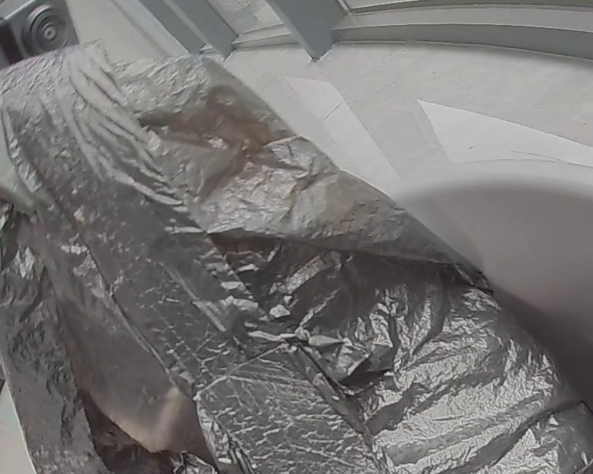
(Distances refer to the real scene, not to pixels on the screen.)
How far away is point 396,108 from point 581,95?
1.062 feet

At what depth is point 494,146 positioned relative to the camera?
1.482 feet

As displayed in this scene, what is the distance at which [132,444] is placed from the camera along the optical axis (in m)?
0.142

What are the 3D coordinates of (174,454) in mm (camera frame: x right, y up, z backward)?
(-53, -81, -146)

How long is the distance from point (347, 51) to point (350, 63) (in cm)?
9.5

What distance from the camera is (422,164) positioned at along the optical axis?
53.2cm

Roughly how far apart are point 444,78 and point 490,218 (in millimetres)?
602

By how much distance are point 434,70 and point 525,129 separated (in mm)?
296

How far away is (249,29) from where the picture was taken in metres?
2.080

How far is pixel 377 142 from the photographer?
0.639 metres

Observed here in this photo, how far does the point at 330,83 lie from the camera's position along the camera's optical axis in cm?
94.9

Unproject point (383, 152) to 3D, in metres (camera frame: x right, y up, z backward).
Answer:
(0.129, 0.135, -0.612)

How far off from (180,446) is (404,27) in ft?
2.843

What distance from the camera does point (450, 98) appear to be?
1.900 ft

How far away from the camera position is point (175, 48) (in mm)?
3392

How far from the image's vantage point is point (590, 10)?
16.71 inches

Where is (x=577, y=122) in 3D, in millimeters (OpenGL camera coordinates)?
(316, 153, -381)
